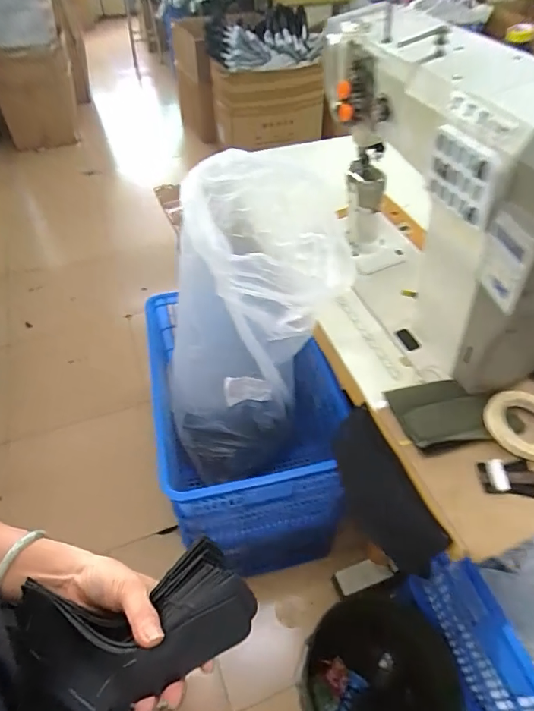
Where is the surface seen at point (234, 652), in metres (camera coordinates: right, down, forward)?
(-0.084, 0.763, 1.123)

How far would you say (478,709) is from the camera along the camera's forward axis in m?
0.801

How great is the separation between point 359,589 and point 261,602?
275 millimetres

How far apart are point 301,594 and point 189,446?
529 mm

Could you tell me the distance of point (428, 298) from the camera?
0.806 m

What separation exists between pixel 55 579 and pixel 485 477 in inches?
21.35

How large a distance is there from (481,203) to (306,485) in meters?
0.609

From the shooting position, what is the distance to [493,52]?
21.34 inches

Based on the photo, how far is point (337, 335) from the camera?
807 millimetres

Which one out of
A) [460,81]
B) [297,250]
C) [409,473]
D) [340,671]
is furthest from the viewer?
[340,671]

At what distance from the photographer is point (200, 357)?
902mm

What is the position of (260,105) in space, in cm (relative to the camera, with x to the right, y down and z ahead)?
(-3.6, -146.2, 256.4)

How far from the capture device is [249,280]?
635 mm

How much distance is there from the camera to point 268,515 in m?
0.963

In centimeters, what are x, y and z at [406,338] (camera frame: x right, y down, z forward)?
(25.2, -3.0, 79.7)

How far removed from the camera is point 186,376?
3.134ft

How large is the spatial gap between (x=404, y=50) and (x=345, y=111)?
156 millimetres

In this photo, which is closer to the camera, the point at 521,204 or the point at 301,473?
the point at 521,204

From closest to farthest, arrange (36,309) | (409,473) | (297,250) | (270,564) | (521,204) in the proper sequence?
(521,204) → (409,473) → (297,250) → (270,564) → (36,309)

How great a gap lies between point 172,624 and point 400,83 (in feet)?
2.168

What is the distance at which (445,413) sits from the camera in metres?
0.677

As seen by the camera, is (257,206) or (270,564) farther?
(270,564)

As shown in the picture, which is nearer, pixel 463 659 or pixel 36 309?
pixel 463 659
